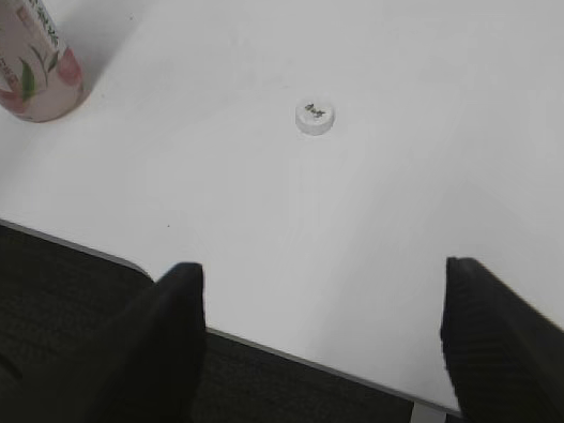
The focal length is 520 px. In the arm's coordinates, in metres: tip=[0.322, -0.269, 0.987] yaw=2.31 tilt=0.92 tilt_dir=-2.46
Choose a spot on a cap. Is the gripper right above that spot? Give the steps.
Cap: at (315, 116)
Going straight down, the gripper lands at: (295, 409)
Gap right in the image ≈ 0.011 m
Gap up in the image ≈ 0.209 m
Image right, in the arm's axes = (cos(yaw), sin(yaw)) = (cos(2.31), sin(2.31)) = (-0.674, 0.739)
Image up, in the arm's axes = (-sin(yaw), cos(yaw)) = (-0.739, -0.674)
Move = gap right × image right + gap up × image up = 0.011 × (-0.674, 0.739) + 0.209 × (-0.739, -0.674) = (-0.162, -0.133) m
Target = tip + move = (0.322, -0.269) + (-0.162, -0.133) = (0.160, -0.402) m
Length of the move = √((-0.162)² + (-0.133)²) = 0.210 m
Lined up (within 0.02 m)? 0.210 ≥ 0.02, so no
